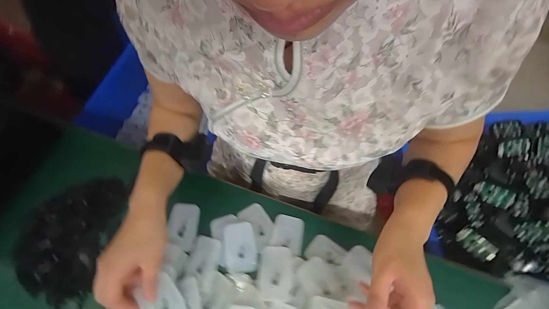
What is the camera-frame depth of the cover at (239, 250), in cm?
35.1
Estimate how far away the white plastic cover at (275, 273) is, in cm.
33.1
